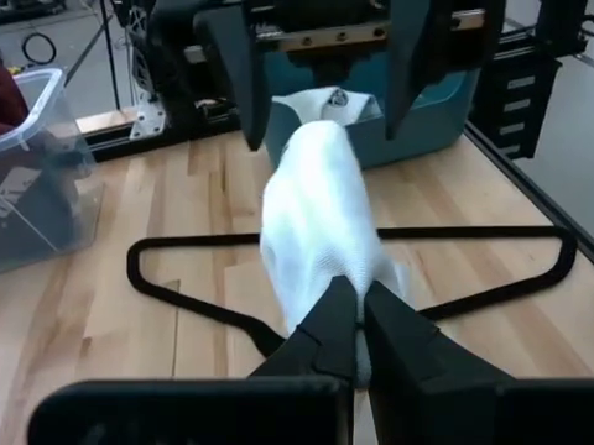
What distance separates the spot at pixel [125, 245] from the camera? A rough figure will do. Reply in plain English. The distance from the camera to the spot at pixel [125, 245] is 46 centimetres.
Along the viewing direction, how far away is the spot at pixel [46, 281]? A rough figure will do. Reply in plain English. The estimated depth of the spot at pixel [46, 281] from the camera is 43 centimetres.
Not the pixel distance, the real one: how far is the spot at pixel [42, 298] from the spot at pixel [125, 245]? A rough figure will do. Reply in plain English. Between the spot at pixel [42, 298] and the spot at pixel [125, 245], the distance is 9 centimetres.
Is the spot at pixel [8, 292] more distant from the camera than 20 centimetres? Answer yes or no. Yes.
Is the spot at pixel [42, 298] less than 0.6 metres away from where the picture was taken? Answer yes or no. Yes.
